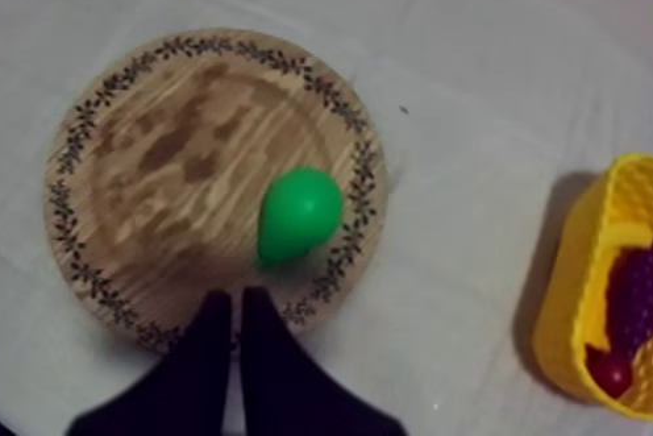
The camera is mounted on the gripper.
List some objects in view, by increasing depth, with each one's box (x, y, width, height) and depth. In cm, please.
- red toy fruit: [586, 345, 47, 54], 35.1 cm
- green toy pear: [257, 169, 87, 100], 38.0 cm
- round wooden plate: [45, 29, 342, 323], 44.9 cm

